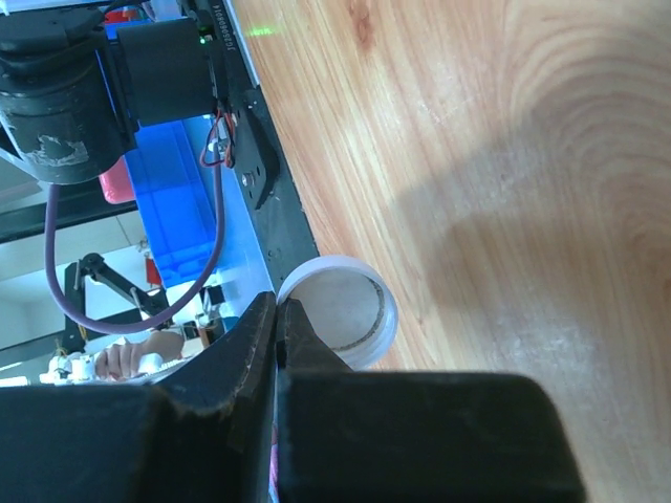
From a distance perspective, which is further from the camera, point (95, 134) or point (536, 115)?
point (95, 134)

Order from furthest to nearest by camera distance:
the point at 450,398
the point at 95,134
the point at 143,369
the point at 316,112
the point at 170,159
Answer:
the point at 143,369 → the point at 170,159 → the point at 95,134 → the point at 316,112 → the point at 450,398

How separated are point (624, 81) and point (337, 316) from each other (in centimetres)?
9.5

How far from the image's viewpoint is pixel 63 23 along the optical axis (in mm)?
233

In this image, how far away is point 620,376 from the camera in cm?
9.5

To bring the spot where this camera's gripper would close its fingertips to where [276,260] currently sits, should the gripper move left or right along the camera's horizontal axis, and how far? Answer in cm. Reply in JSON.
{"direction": "left", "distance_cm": 2.4}

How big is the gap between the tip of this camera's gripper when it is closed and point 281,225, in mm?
148

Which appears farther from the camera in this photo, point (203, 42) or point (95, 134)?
point (203, 42)

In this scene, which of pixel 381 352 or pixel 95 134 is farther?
pixel 95 134

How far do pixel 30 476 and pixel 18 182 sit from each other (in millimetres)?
901

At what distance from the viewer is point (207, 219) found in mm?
546

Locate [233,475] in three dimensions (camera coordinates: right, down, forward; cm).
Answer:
(-1.4, 3.1, 6.2)

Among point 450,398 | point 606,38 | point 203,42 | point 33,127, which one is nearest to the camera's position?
point 450,398

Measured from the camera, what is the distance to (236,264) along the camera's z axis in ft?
1.66

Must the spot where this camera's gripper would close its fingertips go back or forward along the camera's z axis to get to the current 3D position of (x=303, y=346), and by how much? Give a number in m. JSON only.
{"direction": "back", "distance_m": 0.053}

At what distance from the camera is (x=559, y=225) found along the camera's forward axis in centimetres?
9.8

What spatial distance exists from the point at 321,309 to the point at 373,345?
20mm

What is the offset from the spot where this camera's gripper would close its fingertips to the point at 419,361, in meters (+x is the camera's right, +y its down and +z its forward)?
(0.050, 0.024, 0.024)

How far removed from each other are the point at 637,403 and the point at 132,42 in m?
0.29

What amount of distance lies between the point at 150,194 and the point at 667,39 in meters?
0.54

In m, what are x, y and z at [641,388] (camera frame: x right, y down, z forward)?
(0.059, 0.026, 0.091)

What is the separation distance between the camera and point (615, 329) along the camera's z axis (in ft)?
0.30

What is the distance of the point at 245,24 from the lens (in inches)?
9.79

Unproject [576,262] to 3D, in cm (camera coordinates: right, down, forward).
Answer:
(4.9, 0.2, 9.7)

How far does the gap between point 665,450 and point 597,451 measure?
0.02 meters

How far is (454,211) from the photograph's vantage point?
0.420 ft

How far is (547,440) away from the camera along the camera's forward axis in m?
0.03
